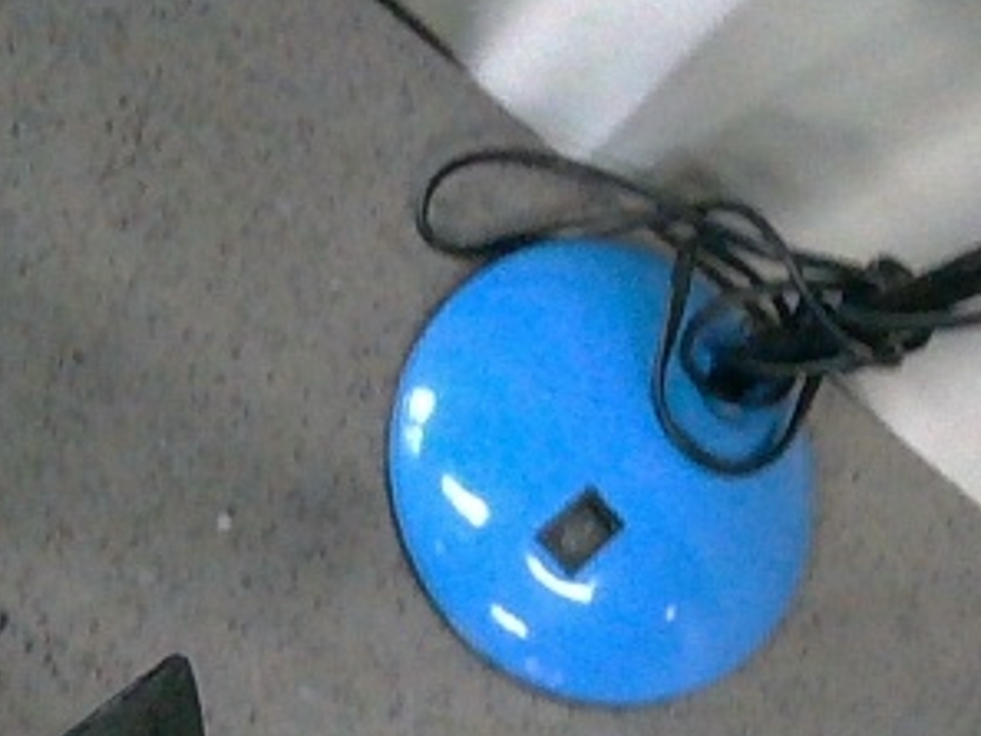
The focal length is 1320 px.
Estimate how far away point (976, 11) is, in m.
0.318
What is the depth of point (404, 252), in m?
0.375
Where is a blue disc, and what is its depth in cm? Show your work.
Pixel: (606, 569)
Endpoints: (449, 298), (731, 669)
Apparent span = √((731 − 449)² + (669 − 298)²) = 466 px
Physical span ≈ 13.3 cm
Distance from the camera = focal length × physical span / apparent span = 1320 × 13.3 / 466 = 37.7 cm
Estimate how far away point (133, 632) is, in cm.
31.8
